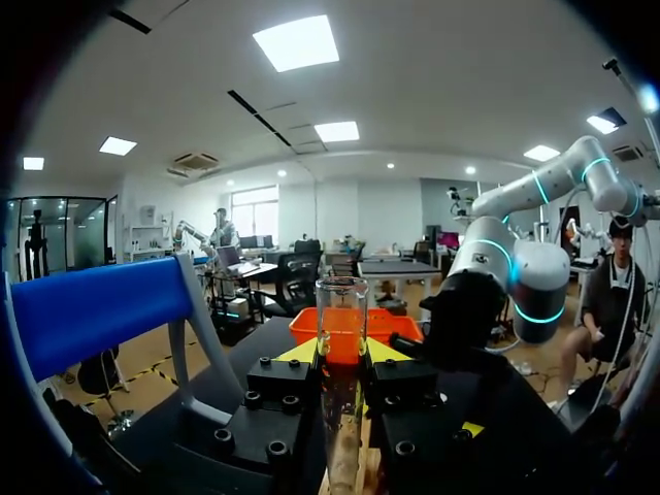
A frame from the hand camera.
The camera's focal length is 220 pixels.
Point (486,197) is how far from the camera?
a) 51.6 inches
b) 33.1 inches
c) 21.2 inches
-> c
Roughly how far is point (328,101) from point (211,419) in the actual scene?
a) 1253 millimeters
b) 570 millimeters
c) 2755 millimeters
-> c
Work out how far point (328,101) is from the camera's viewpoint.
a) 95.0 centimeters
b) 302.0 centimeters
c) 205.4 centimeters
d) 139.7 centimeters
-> c
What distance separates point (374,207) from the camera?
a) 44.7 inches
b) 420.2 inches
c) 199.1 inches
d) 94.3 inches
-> c
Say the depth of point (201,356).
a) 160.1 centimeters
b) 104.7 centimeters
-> a
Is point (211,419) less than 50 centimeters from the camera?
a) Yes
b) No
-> a
